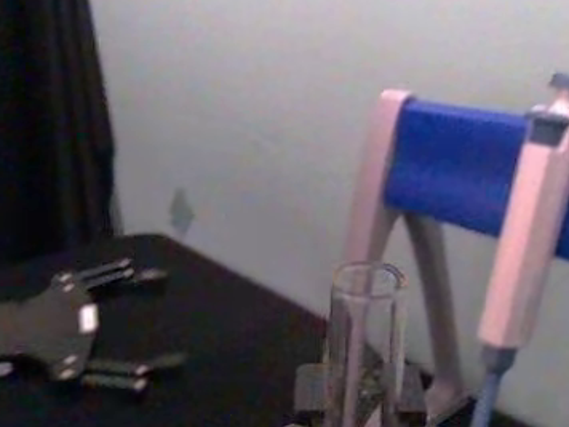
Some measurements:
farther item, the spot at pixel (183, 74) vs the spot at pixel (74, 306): the spot at pixel (183, 74)
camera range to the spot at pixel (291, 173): 67.5 cm
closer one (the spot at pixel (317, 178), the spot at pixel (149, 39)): the spot at pixel (317, 178)
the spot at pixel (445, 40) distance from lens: 48.1 cm
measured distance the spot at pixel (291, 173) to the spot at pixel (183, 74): 22.7 cm
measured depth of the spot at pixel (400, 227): 57.0 cm
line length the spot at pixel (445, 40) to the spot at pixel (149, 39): 48.3 cm
